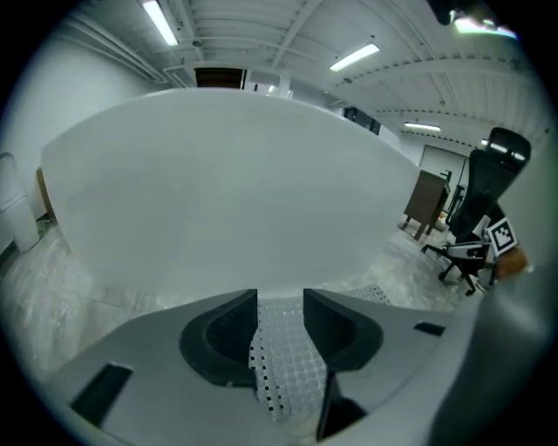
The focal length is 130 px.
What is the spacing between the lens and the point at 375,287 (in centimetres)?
53.3

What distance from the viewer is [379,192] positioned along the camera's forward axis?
0.414 metres

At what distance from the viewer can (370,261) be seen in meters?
0.591

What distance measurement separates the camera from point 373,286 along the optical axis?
0.541 metres

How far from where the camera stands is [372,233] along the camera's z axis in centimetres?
49.8

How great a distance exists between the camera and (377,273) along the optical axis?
0.616 meters

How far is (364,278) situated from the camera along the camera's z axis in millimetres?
588

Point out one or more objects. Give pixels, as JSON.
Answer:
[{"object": "tub wall", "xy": [227, 192]}, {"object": "office chair", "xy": [474, 217]}]
